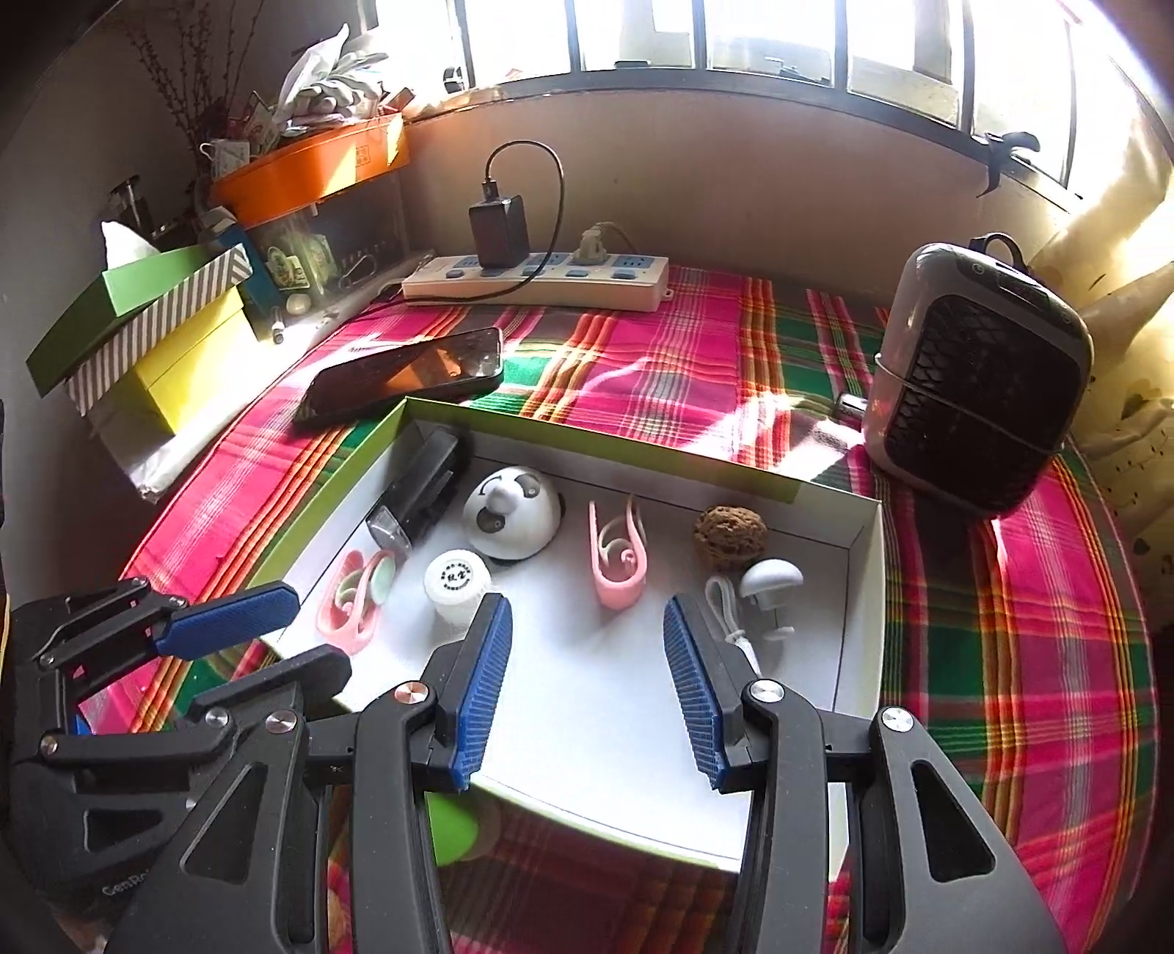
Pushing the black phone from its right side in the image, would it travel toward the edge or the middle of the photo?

the edge

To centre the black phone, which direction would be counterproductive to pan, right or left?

right

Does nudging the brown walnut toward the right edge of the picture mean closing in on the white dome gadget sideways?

no

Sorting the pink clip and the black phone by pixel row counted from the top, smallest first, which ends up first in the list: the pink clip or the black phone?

the black phone

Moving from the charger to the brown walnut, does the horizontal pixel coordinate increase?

yes

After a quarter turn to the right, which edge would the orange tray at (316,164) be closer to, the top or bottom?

top

